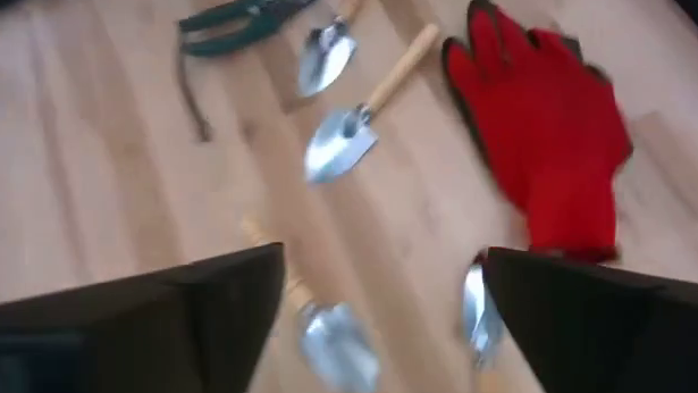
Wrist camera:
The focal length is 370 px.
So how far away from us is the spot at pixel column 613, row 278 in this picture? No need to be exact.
70 millimetres.

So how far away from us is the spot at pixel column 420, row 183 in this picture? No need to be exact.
314 millimetres.

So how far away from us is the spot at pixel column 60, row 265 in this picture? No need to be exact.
341 millimetres.

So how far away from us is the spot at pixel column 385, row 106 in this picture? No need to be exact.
337 millimetres.

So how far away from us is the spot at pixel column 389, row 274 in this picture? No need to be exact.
298 millimetres.

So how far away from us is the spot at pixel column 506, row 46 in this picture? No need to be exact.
294 millimetres.

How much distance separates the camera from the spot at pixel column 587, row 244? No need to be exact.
246 millimetres.

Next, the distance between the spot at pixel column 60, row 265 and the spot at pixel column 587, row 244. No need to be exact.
441 millimetres.

